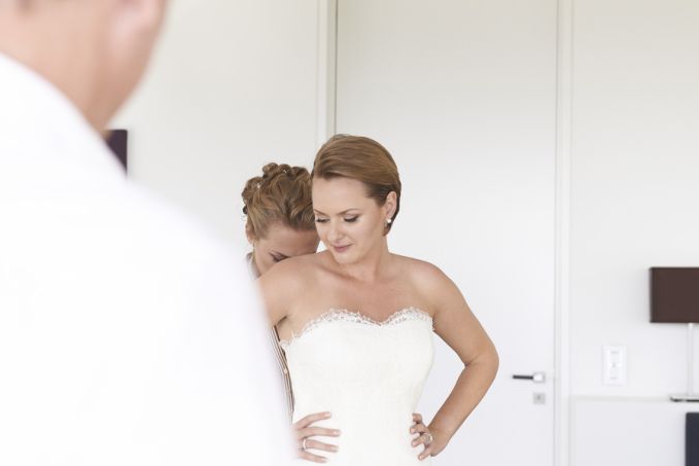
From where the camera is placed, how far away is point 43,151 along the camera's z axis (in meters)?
0.34

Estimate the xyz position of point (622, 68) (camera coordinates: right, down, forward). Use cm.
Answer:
(134, -81, 497)

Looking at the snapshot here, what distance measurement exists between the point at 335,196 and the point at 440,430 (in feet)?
2.78

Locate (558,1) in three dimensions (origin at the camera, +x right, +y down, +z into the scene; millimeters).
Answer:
(1030, -1142, 5000)

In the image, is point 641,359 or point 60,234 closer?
point 60,234

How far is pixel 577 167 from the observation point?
4956mm

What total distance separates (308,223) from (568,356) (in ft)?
7.73

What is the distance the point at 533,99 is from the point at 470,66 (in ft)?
1.15

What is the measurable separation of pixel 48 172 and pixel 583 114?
4.83 metres

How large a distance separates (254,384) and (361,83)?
486 cm

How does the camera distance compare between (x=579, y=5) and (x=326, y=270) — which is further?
(x=579, y=5)

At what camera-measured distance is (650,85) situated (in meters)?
4.95

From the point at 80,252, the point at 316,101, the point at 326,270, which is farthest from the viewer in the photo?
the point at 316,101

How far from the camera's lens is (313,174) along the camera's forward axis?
2.79m

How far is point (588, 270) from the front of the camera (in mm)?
4915

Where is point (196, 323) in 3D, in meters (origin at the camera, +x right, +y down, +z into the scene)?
(-0.05, 0.03, 0.33)

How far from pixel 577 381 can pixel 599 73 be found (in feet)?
4.92

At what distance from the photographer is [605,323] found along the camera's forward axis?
4.89m

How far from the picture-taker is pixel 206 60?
15.4 ft

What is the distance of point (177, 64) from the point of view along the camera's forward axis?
473cm

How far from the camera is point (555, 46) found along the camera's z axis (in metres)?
5.00

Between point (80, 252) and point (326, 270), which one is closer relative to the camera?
point (80, 252)

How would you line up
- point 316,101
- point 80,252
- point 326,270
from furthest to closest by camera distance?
point 316,101
point 326,270
point 80,252
